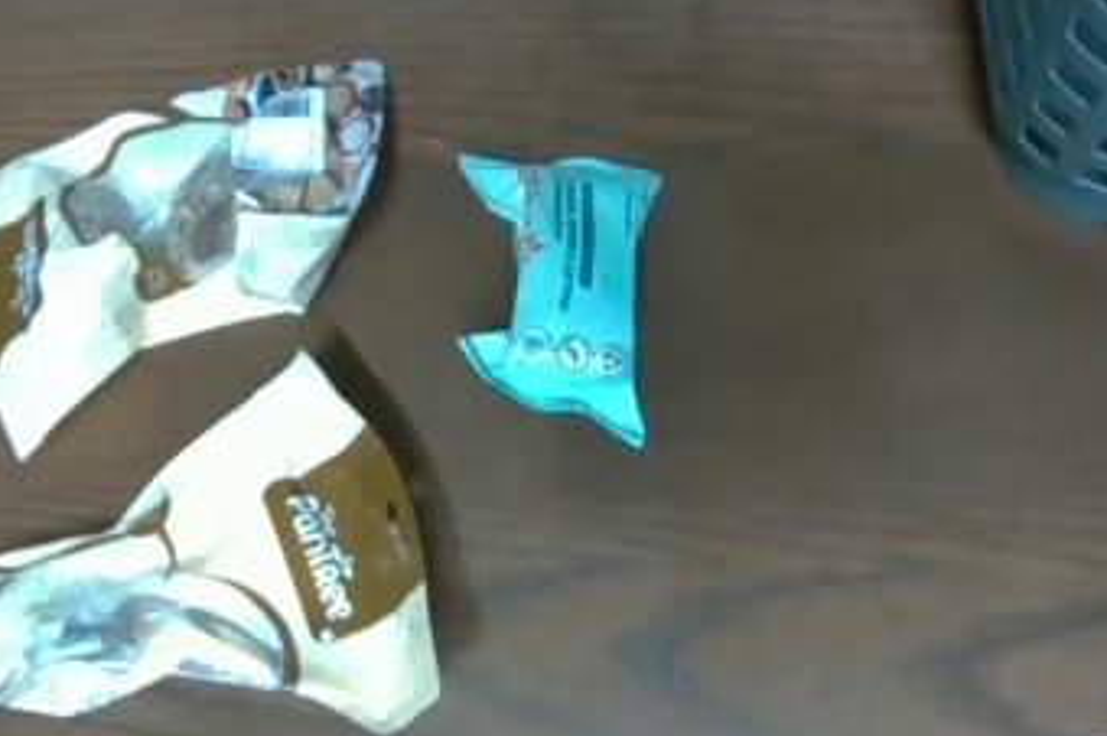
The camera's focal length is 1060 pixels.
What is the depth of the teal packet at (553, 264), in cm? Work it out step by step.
True size ≈ 10.5 cm
Edges: (544, 412), (560, 162)
Size in pixels = √((560 - 544)² + (412 - 162)²) = 251 px
Distance from the camera = focal length × true size / size in pixels = 1060 × 10.5 / 251 = 44.3 cm
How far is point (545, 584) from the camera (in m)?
0.43
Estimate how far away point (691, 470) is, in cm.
42.8
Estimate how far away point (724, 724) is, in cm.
40.2
